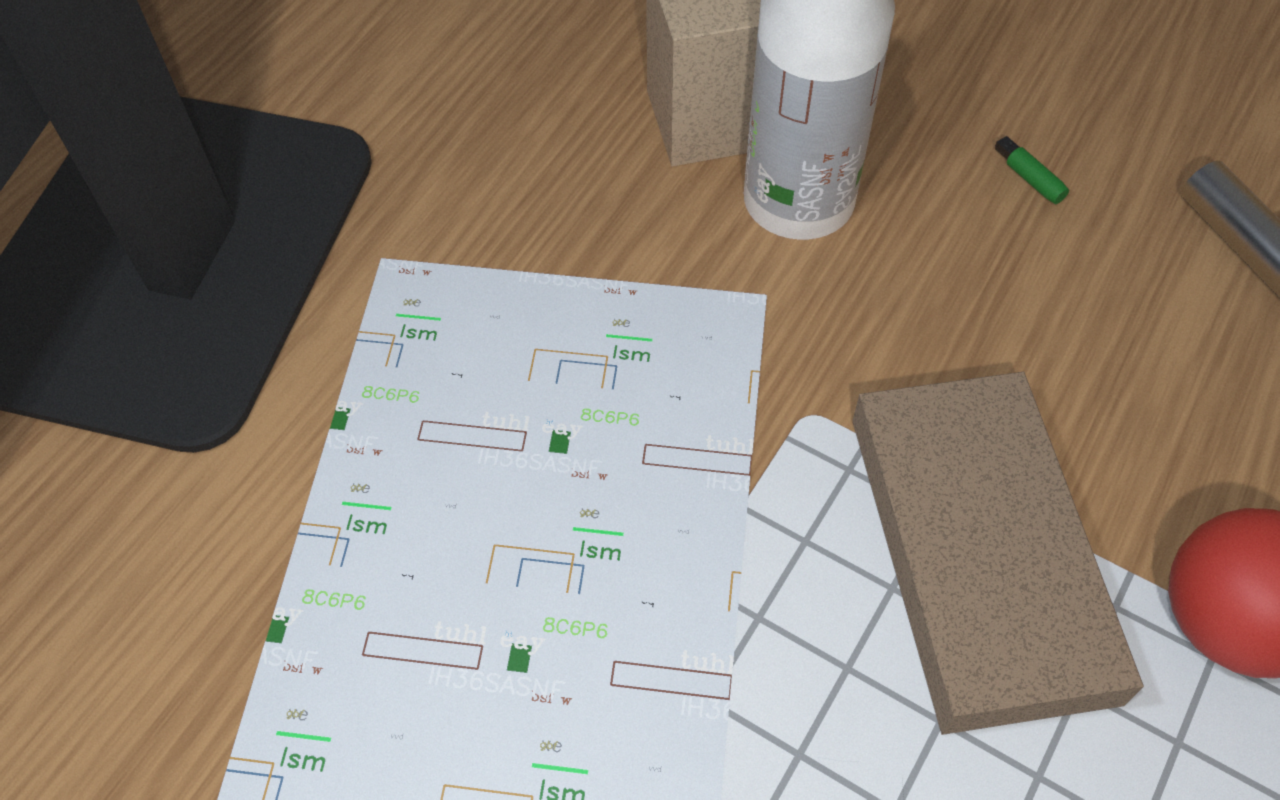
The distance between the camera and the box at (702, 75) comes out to 65 cm.
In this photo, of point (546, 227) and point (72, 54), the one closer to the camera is point (72, 54).
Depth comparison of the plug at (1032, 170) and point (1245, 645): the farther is the plug at (1032, 170).
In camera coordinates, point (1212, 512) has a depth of 59 cm.
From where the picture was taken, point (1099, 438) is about 61 cm away.
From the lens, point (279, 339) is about 64 cm away.
